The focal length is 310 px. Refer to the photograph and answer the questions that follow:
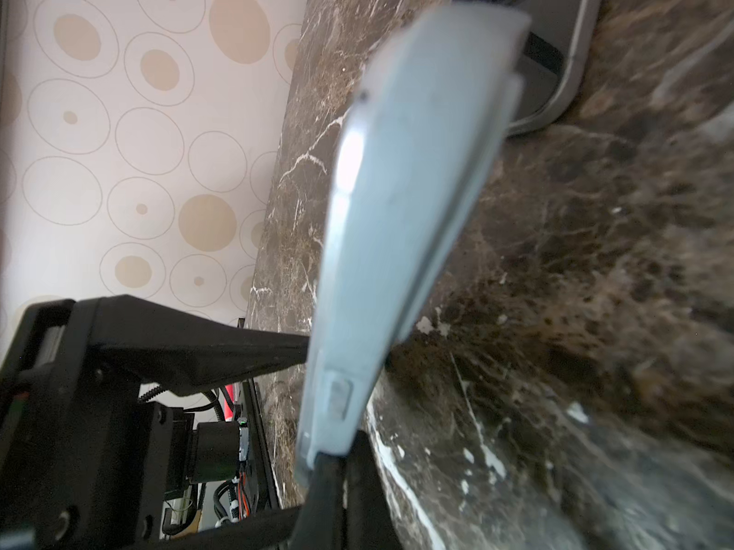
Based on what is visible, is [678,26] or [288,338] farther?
[288,338]

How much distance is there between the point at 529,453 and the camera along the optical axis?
99 millimetres

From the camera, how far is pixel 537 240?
107 mm

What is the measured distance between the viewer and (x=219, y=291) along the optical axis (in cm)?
62.6

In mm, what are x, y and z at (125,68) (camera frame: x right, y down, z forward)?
(-398, -318, 479)

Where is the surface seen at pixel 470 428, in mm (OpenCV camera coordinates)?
(38, 53, 119)

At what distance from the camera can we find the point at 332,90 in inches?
12.79

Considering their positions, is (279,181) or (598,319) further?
(279,181)

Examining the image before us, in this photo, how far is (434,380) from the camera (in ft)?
0.45

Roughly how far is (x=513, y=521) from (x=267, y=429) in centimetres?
31.1

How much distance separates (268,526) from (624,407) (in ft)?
0.34

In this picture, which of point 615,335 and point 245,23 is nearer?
point 615,335

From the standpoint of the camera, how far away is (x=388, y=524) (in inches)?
2.43

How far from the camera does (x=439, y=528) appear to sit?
124mm

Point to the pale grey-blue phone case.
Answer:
(407, 190)

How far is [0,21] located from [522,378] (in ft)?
2.42

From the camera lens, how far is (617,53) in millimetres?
94

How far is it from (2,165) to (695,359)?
752 millimetres
